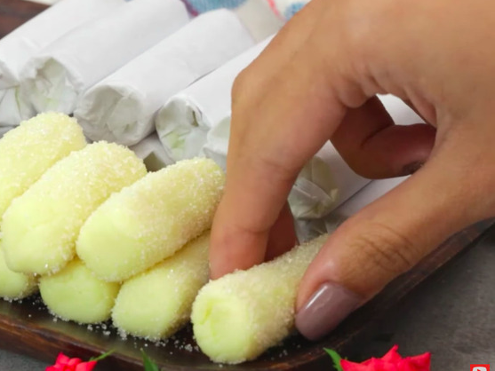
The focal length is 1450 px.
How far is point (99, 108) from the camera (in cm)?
42.4
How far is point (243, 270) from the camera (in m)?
0.338
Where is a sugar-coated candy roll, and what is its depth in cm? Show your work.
Position in the image: (151, 218)
Edges: (85, 263), (220, 170)
Apparent span = √((220 − 85)² + (263 − 170)²) = 164 px
Real span ≈ 3.9 cm
Distance = focal length × real span ÷ apparent span = 1450 × 3.9 ÷ 164 = 34.5 cm
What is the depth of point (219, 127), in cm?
39.5
